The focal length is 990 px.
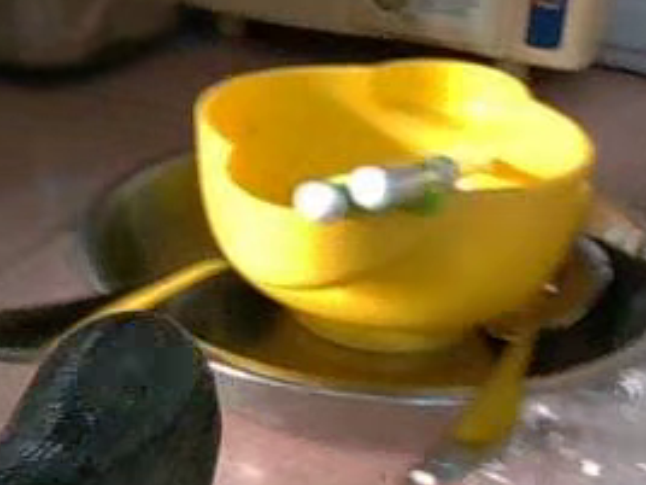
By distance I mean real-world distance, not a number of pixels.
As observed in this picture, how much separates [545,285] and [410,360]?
0.145ft

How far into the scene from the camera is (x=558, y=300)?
10.44 inches

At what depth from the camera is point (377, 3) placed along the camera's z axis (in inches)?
19.39

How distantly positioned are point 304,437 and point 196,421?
0.471ft

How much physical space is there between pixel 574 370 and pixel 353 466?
0.056 metres

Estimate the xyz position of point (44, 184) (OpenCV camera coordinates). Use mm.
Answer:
(-96, -19, 366)

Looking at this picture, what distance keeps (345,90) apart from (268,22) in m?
0.238

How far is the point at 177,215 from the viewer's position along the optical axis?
0.293m

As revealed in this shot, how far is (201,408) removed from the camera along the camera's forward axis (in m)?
0.094

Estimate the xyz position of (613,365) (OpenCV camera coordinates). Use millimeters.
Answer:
(68, 29, 220)

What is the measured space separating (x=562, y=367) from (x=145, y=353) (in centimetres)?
15.8

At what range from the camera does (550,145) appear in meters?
0.287

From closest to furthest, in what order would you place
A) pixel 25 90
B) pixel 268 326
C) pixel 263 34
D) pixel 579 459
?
pixel 579 459, pixel 268 326, pixel 25 90, pixel 263 34

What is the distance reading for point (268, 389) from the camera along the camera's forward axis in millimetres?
225

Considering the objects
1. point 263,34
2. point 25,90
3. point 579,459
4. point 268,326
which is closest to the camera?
point 579,459

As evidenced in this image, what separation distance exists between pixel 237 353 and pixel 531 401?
0.081 m

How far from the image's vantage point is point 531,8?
0.470 meters

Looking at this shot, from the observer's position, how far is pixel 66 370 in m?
0.088

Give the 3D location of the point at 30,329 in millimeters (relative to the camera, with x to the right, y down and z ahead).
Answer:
(-54, 17, 193)

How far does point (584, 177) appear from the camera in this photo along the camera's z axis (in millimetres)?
258

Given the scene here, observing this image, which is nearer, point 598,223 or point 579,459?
point 579,459

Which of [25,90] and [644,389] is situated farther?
[25,90]

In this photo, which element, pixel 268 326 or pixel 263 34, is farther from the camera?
pixel 263 34
